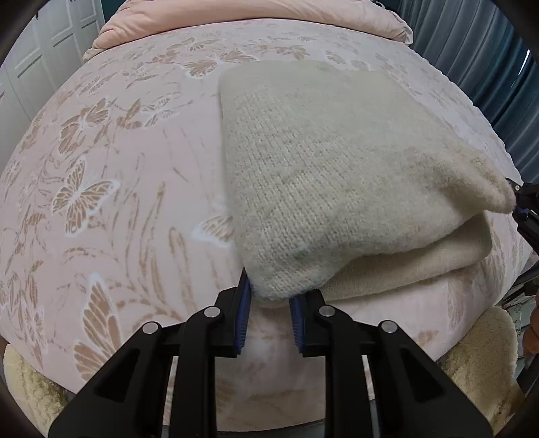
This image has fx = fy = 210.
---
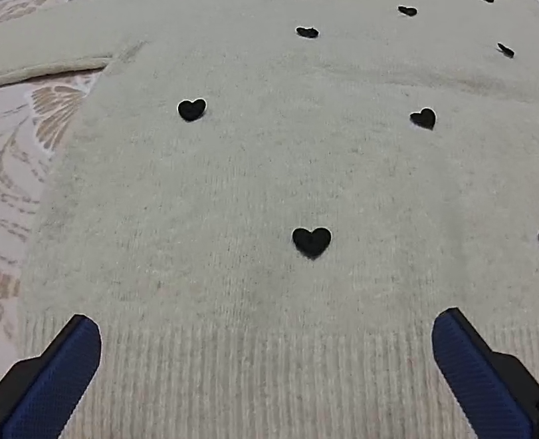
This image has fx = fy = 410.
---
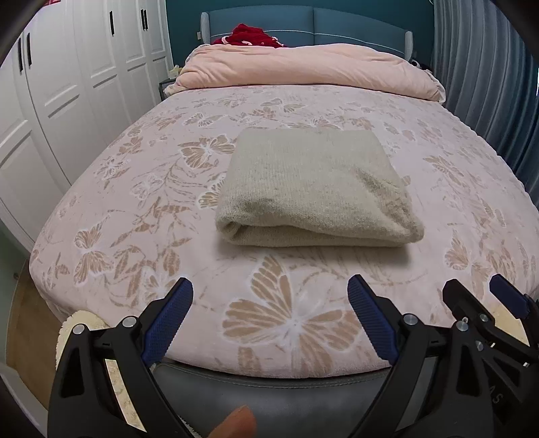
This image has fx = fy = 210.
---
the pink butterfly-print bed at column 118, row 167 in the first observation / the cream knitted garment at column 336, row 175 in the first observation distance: 21 cm
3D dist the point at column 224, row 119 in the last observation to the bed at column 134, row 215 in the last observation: 38 cm
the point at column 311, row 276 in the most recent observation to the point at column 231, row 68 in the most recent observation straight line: 100 cm
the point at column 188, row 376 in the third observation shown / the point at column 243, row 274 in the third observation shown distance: 14 cm
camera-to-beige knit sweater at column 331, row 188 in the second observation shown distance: 23 cm
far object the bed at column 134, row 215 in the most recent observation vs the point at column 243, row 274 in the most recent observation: the bed at column 134, row 215 in the most recent observation
